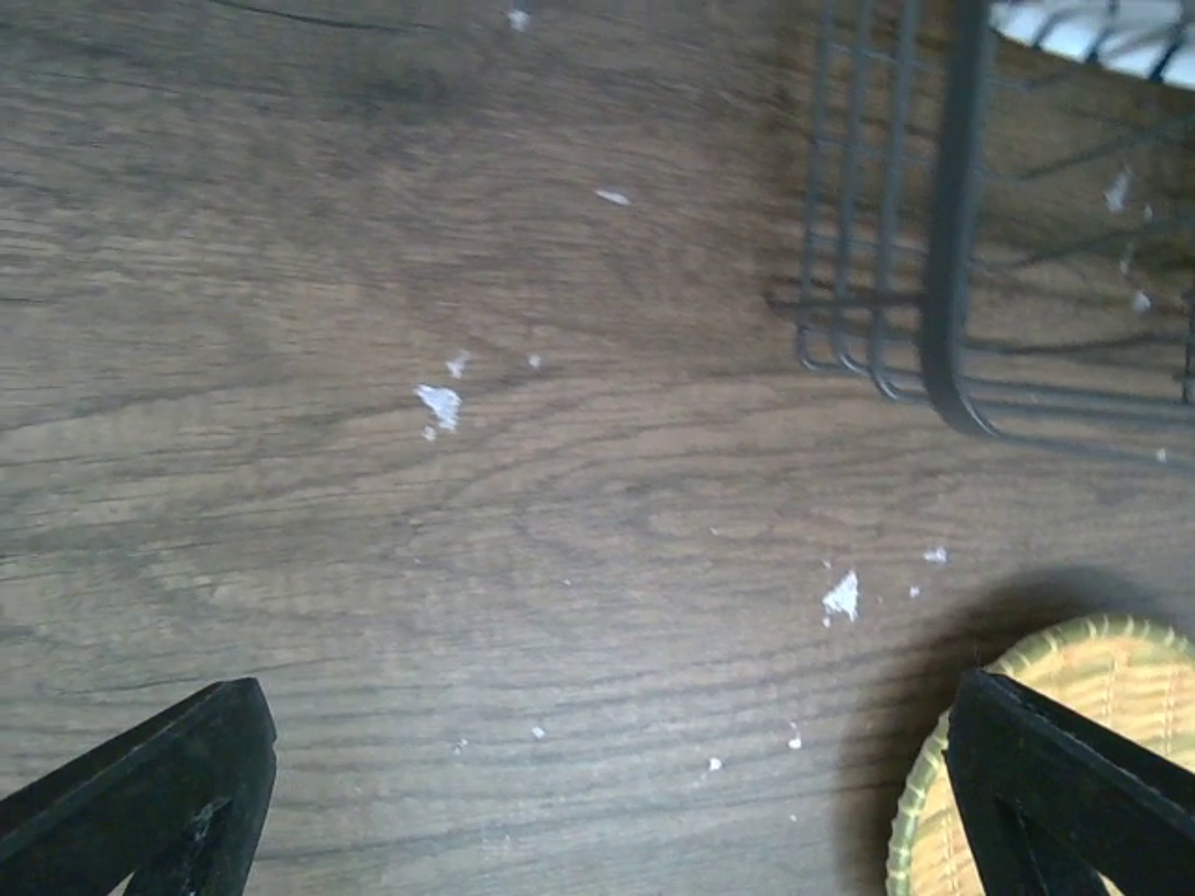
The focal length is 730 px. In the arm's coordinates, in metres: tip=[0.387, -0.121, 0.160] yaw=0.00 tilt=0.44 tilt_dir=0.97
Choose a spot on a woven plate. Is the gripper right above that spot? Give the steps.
Woven plate: at (1123, 671)
Where the gripper would land: (493, 528)
Gap right in the picture ≈ 0.250 m
Gap up in the picture ≈ -0.071 m
Picture right, in the arm's axes = (cos(yaw), sin(yaw)) = (cos(0.00), sin(0.00)) = (1.000, 0.000)
Picture up, in the arm's axes = (-sin(yaw), cos(yaw)) = (0.000, 1.000)
Move = gap right · picture right + gap up · picture up = 0.250 · (1.000, 0.000) + (-0.071) · (0.000, 1.000) = (0.250, -0.071) m
Goal = tip + move = (0.387, -0.121) + (0.250, -0.071) = (0.637, -0.192) m
Length of the move = √(0.250² + (-0.071)²) = 0.260 m
Lined up (within 0.02 m)? 0.260 ≥ 0.02, so no
